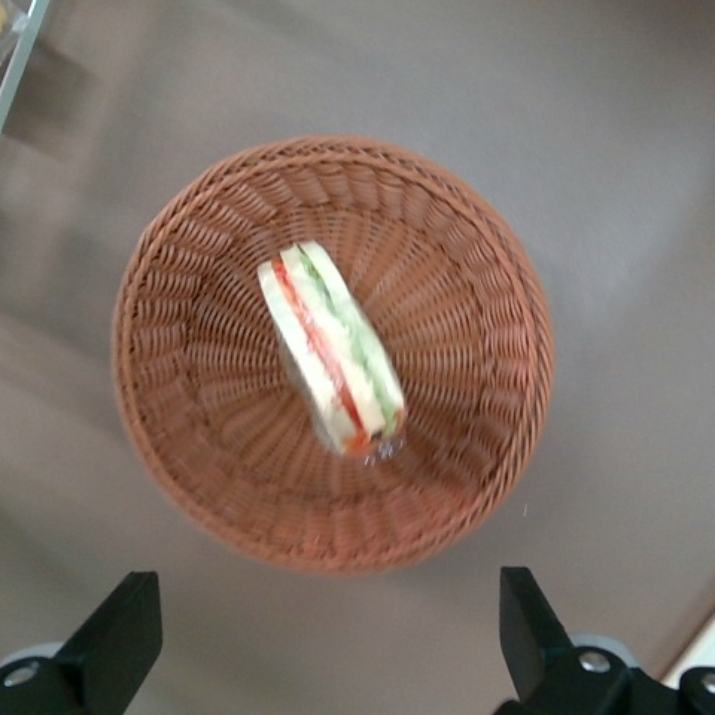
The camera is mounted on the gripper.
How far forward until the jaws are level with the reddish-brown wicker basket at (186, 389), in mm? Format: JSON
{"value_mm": 274}
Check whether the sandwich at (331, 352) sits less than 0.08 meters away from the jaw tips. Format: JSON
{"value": false}
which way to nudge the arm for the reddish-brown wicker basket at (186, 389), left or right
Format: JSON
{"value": "left"}
